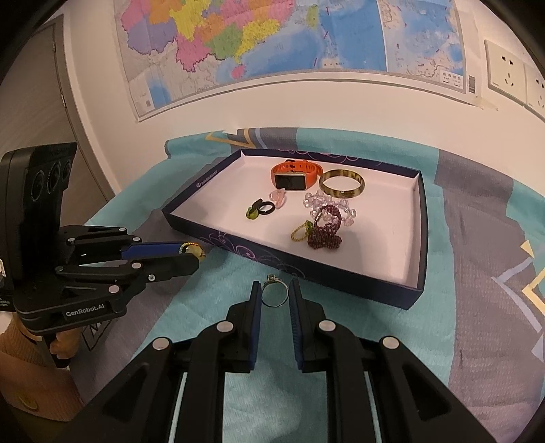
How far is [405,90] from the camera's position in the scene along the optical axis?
0.21m

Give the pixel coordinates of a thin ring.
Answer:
(274,294)

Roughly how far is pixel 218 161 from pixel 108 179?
48.39 inches

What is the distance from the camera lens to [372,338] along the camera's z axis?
5.10 inches

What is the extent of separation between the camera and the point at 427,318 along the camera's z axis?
0.412 ft

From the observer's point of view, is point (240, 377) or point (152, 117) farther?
point (152, 117)

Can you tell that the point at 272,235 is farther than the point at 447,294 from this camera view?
Yes

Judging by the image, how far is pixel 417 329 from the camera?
12.3cm

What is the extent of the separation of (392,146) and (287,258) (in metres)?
0.27

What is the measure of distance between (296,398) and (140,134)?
35.44 inches

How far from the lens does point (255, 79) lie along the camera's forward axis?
321mm

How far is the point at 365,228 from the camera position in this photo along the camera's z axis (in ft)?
0.68

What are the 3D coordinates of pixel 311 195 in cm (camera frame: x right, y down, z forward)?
(4.7, -5.1, 25.7)

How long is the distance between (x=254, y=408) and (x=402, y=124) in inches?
15.79

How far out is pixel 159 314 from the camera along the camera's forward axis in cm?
17.5

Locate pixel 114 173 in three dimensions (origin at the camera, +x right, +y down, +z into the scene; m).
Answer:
(-1.057, -0.412, 1.044)

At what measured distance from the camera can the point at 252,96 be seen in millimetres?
354

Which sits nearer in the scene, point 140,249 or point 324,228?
point 140,249
